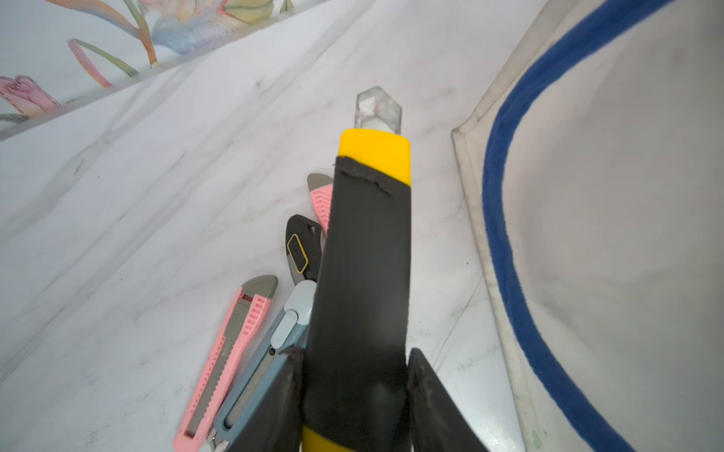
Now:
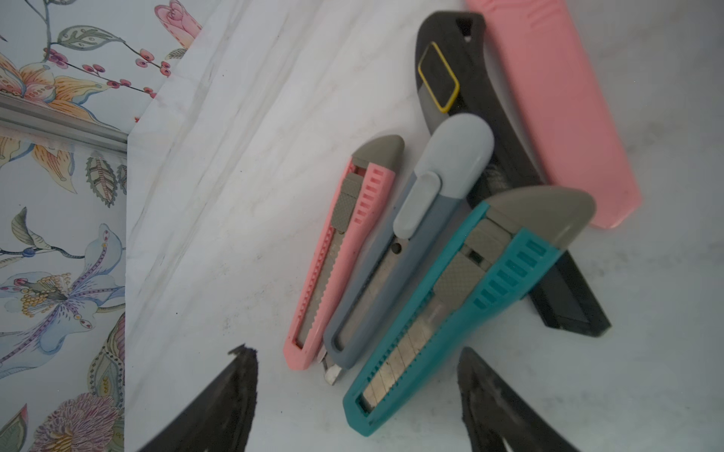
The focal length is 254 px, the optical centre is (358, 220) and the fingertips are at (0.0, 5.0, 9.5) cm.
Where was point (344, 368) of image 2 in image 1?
[231, 441]
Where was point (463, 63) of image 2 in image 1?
[310, 249]
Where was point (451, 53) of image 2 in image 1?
[305, 242]
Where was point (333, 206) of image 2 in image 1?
[226, 322]
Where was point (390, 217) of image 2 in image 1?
[269, 333]
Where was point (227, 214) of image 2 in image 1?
[99, 321]
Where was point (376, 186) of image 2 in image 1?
[259, 309]
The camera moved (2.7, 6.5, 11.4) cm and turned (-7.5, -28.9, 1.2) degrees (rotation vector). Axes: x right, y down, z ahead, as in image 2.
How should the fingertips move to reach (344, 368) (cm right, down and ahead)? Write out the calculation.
Match in image 1: (231, 441)
Lens distortion: small
With the camera's turn undone = (231, 441) rotated by (7.5, 28.9, -1.2) degrees = (376, 372)
Parallax in x = 376 - 344 = 32 px
Pixels from centre = 376 - 358 = 18 px
Depth = (focal length × move right - pixels from centre × move ahead) / parallax = (254 × 2.7 - 18 × 11.4) / 32 = (685.8 - 205.2) / 32 = 480.6 / 32 = 15.0 cm
Right of the camera ≈ -0.8 cm
Down from the camera ≈ 8.2 cm
From the fingertips = (right, down, depth) - fingertips = (-0.8, 8.2, 15.0) - (0.0, 5.0, 9.5) = (-0.8, 3.2, 5.5) cm
Would closing now pinch that exact spot? no
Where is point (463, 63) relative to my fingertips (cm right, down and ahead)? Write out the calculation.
Match in image 1: (310, 249)
Lens distortion: small, but non-square pixels can throw off triangulation
Estimated depth ≈ 12.3 cm
Right of the camera ≈ 5.1 cm
Down from the camera ≈ -7.1 cm
From the fingertips = (right, down, depth) - fingertips = (5.1, -7.1, 12.3) - (0.0, 5.0, 9.5) = (5.1, -12.1, 2.8) cm
Would closing now pinch that exact spot? no
